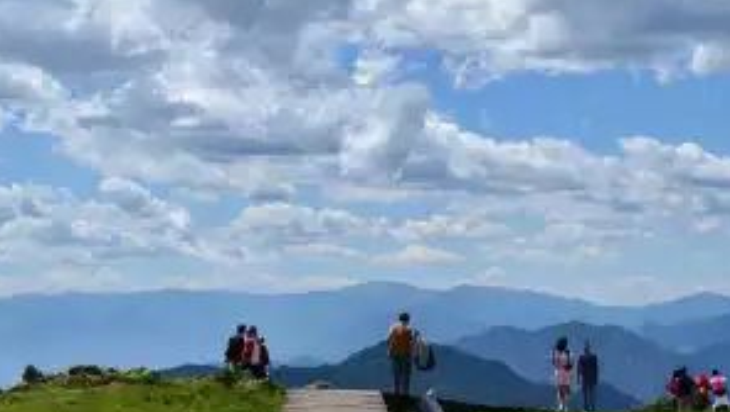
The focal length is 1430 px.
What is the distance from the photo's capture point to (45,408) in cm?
4029

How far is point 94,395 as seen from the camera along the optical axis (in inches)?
1660

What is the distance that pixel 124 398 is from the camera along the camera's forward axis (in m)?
41.5

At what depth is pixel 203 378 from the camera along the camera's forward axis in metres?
45.2

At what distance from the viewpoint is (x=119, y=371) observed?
47799 mm

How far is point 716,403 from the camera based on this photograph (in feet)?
156

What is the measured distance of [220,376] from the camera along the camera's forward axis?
45.4 m

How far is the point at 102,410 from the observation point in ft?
131
